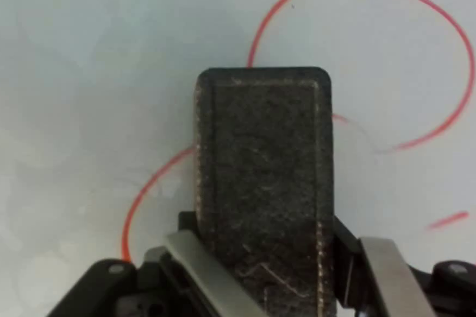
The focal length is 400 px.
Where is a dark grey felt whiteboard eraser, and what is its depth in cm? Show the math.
Pixel: (263, 124)
Edge pixels: (195, 197), (333, 195)
Size in the image = sqrt((333 - 195)**2 + (197 - 195)**2) = 138 px
True size ~ 4.8 cm
Depth = focal length * true size / size in the image = 400 * 4.8 / 138 = 13.9 cm
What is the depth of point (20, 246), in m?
0.182
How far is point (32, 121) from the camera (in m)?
0.187
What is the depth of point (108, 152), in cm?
18.8
